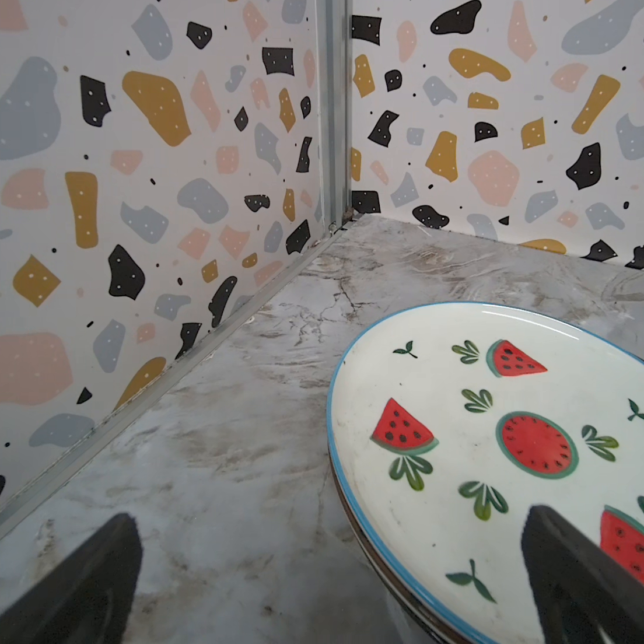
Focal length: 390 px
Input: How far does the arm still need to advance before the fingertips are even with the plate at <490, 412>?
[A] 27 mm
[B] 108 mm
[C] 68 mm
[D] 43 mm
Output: [B]
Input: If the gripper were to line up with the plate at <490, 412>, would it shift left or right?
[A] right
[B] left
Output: [A]
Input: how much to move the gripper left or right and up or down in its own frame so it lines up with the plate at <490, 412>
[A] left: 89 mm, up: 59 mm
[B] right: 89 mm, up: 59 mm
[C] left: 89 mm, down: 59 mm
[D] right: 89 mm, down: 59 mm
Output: [D]
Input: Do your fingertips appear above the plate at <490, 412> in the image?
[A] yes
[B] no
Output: [B]
